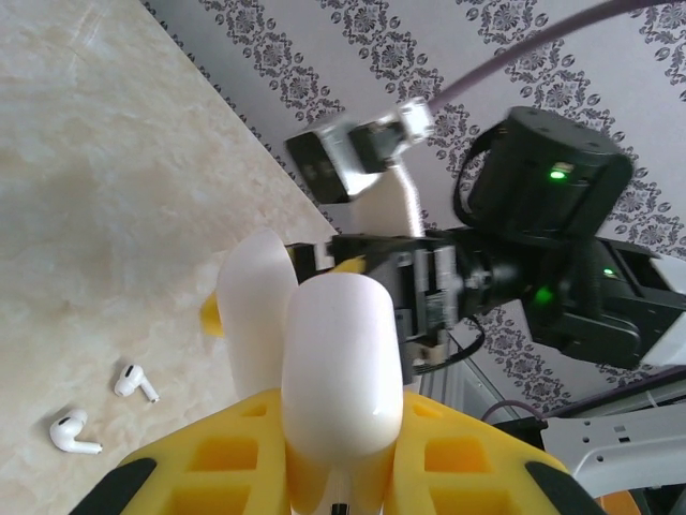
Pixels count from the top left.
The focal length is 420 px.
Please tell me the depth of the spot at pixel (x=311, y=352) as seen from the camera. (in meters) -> 0.070 m
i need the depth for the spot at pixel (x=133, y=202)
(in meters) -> 0.384 m
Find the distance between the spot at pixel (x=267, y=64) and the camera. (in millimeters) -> 624 mm
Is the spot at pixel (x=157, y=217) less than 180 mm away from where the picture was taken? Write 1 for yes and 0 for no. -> 0
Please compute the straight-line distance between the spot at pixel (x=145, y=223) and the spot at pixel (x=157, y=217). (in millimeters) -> 16 mm
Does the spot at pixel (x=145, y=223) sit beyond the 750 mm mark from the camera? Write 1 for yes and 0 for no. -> 0
